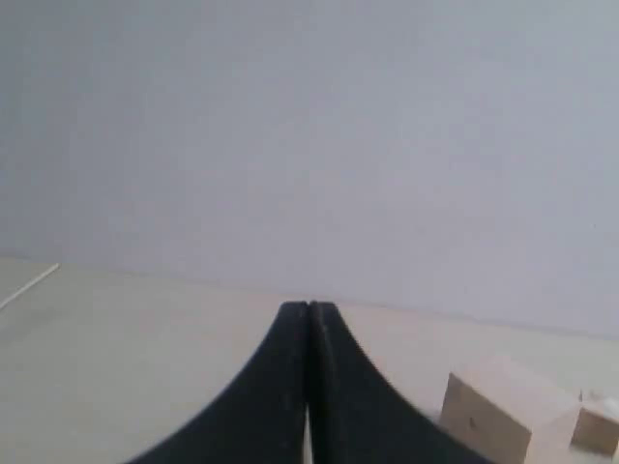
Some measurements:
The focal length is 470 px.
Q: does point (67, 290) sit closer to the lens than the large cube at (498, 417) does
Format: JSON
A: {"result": false}
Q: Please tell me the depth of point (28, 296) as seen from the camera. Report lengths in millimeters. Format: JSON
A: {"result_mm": 619}
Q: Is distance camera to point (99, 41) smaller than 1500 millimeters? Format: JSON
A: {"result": true}
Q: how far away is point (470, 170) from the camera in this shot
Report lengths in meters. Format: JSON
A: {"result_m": 0.635}
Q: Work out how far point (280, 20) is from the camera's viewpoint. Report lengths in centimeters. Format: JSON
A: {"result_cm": 59.2}
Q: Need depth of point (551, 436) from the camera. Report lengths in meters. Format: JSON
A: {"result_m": 0.394}
